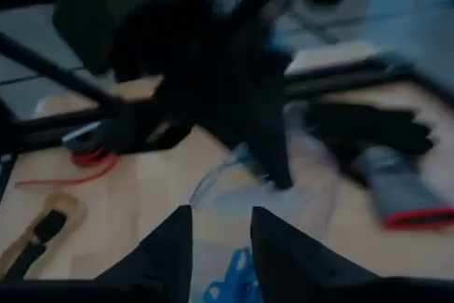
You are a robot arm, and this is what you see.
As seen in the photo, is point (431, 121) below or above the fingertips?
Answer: Above.
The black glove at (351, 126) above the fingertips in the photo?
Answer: Yes.
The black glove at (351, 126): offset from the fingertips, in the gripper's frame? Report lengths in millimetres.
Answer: 221 right, then 38 down, then 333 forward
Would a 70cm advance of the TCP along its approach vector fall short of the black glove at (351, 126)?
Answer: No.
